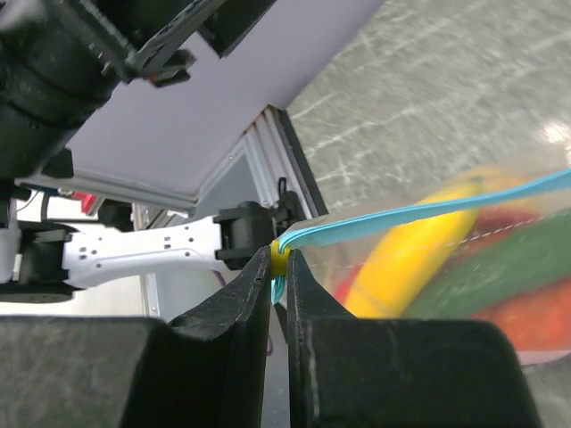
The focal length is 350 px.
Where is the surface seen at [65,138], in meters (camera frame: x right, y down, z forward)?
(-0.132, -0.043, 0.202)

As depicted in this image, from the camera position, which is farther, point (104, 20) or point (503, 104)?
point (503, 104)

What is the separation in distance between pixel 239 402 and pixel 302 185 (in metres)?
0.519

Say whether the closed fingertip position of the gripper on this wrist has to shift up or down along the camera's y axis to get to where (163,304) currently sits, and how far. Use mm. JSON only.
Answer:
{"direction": "down", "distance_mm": 202}

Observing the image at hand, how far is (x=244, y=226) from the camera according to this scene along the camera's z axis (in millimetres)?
438

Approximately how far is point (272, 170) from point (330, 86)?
0.578ft

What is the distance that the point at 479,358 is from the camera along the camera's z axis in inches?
1.24

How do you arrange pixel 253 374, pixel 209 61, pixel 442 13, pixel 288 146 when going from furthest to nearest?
pixel 288 146
pixel 209 61
pixel 442 13
pixel 253 374

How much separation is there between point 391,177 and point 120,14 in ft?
1.272

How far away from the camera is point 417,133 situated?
1.475 ft

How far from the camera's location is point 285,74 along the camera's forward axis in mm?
626

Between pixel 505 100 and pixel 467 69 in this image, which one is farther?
pixel 467 69

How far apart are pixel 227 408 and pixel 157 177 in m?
0.745

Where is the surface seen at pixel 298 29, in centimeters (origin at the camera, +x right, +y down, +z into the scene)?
(1.0, -29.3, 56.0)

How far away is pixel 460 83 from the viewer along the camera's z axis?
421 millimetres

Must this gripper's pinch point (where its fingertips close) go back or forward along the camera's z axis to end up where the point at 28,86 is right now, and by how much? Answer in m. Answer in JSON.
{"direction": "forward", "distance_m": 0.023}

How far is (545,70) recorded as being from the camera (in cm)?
35.9

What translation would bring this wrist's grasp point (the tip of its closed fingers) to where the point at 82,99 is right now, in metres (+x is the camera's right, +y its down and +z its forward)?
(-0.107, -0.079, 0.036)

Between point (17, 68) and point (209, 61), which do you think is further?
point (209, 61)

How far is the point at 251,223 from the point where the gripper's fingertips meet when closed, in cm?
29.5

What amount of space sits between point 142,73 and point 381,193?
378mm

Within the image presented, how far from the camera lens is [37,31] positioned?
16.1cm

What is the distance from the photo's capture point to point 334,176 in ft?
1.757

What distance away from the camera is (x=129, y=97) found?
1.863 ft

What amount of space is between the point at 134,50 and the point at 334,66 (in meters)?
0.502

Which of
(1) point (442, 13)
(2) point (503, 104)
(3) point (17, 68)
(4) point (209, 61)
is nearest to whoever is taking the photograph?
(3) point (17, 68)

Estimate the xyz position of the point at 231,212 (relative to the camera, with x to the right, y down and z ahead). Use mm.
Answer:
(-77, 1, 445)
